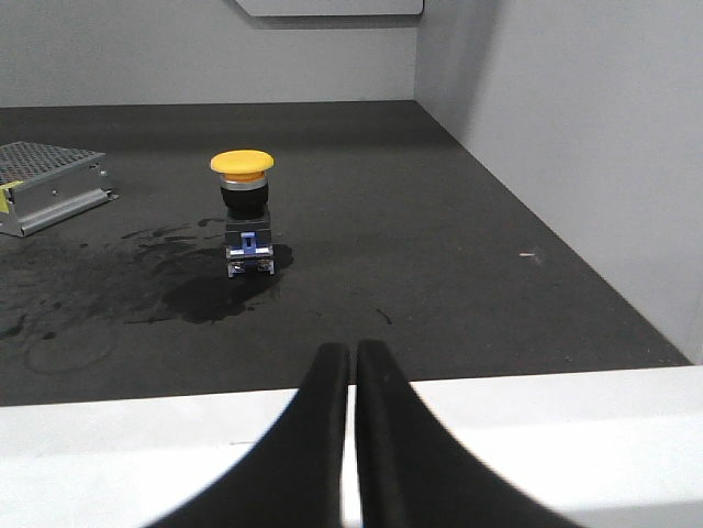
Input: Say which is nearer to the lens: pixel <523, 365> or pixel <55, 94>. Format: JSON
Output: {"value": "pixel <523, 365>"}
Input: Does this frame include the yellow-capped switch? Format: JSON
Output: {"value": true}
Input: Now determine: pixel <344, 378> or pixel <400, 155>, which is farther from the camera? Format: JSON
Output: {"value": "pixel <400, 155>"}
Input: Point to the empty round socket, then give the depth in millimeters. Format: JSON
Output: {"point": null, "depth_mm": null}
